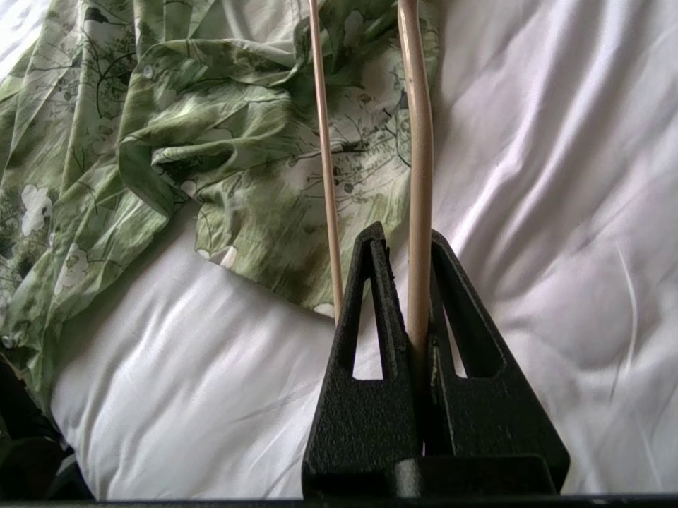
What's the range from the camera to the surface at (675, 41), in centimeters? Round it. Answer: 28 centimeters
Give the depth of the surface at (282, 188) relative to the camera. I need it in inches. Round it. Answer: 13 inches
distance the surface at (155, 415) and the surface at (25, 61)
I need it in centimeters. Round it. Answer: 39 centimeters
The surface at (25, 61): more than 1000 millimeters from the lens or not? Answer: no
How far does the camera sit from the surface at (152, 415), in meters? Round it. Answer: 0.35 meters
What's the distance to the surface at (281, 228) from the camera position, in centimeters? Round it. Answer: 32 centimeters
